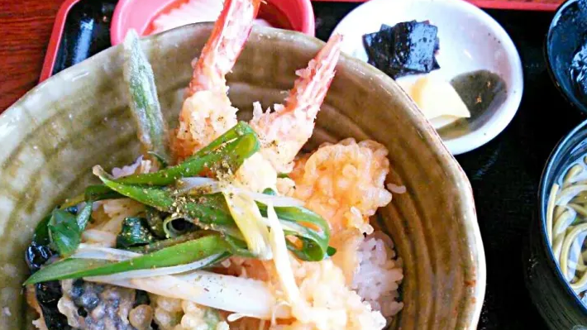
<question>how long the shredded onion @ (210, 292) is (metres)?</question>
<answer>About 0.066 m.</answer>
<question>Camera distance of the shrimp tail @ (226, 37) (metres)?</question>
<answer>About 0.255 m.</answer>
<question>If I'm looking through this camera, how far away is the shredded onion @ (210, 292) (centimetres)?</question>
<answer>About 22.9 cm.</answer>
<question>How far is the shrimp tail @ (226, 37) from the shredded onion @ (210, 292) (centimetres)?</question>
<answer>About 9.4 cm.</answer>
